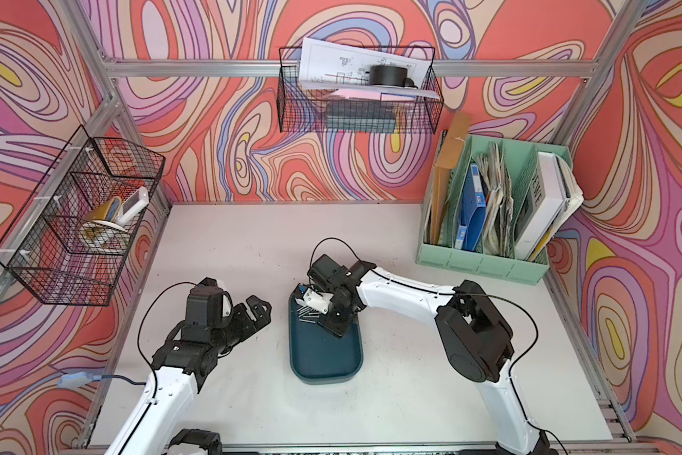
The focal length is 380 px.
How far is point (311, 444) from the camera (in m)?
0.802
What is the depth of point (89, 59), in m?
0.871
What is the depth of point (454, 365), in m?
0.582
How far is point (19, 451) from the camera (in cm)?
68.0
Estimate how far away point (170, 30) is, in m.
0.862
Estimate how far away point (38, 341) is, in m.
0.731
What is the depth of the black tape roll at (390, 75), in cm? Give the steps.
Endpoints: (368, 73), (411, 77)
Actual span ≈ 9.6 cm
Apparent span = √((411 - 368)² + (77 - 73)²) = 43 px
Distance from the camera = focal length · actual span / apparent span = 380 · 9.6 / 43 = 84.8 cm
